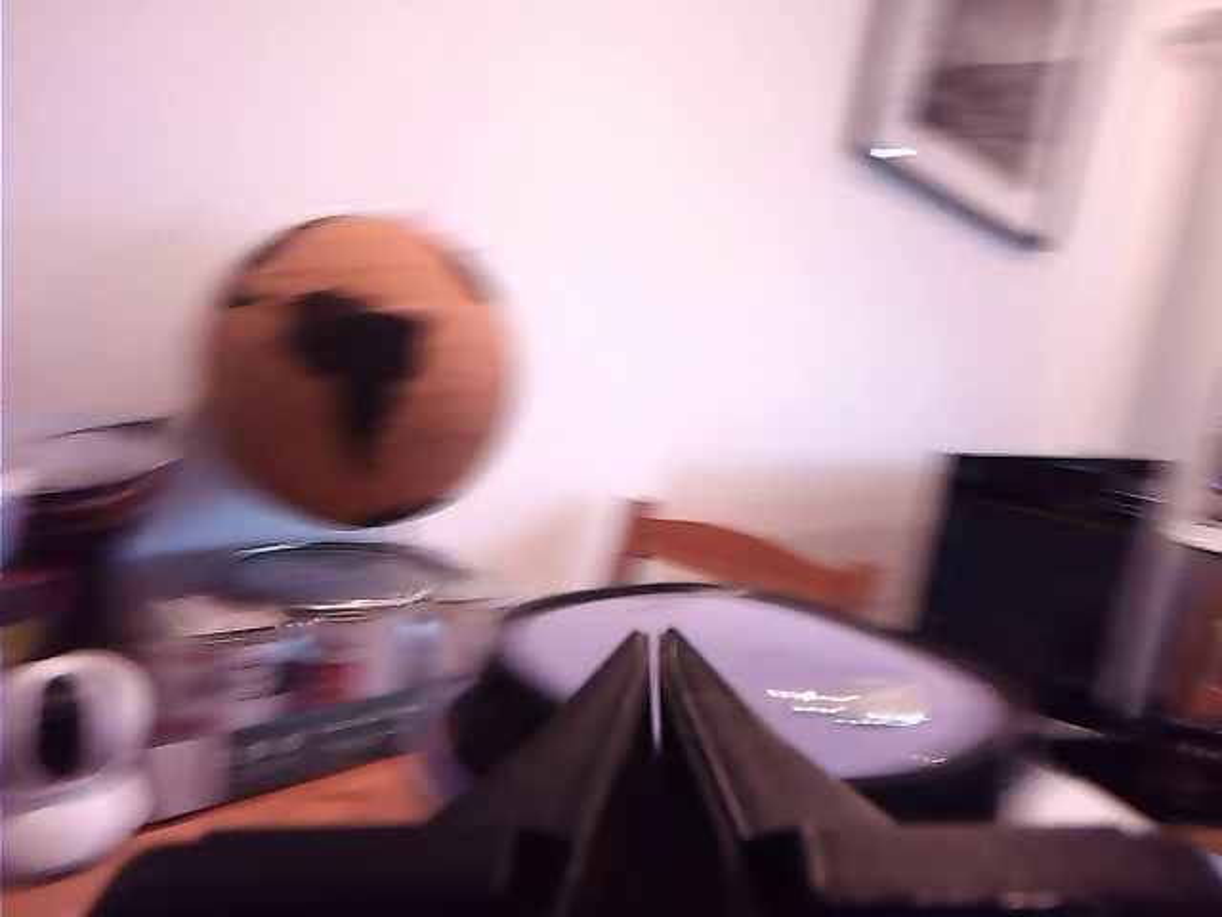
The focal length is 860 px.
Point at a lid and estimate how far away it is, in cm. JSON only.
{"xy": [346, 574], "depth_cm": 65.1}
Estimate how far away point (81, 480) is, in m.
0.49
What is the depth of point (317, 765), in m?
0.56
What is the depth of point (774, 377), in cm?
124.6
